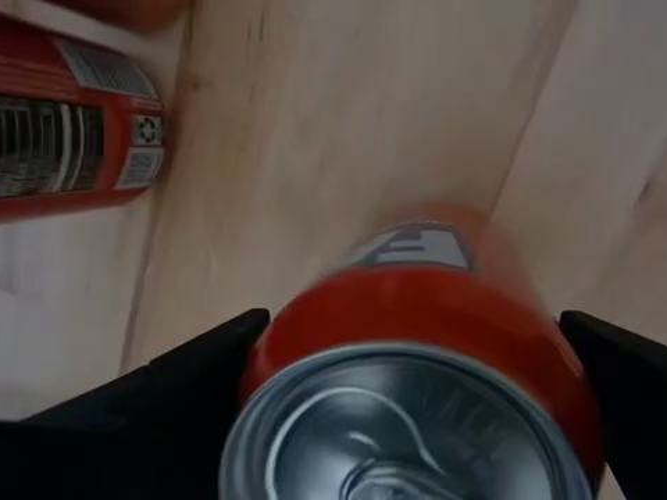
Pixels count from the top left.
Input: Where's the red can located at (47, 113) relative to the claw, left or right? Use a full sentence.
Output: Horizontally, the red can located at (47, 113) is offset from the gripper to the left.
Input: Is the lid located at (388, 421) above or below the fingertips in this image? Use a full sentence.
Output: In the image, the lid located at (388, 421) is below the fingertips.
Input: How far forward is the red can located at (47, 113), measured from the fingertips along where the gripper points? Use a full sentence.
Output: For the fingertips to be even with the red can located at (47, 113), the arm must advance 0.038 m.
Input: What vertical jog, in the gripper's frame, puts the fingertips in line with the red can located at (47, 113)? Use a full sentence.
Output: The gripper's vertical error to the red can located at (47, 113), expressed in its own frame, is 0.050 m up.
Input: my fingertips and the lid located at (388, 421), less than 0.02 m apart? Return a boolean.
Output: false
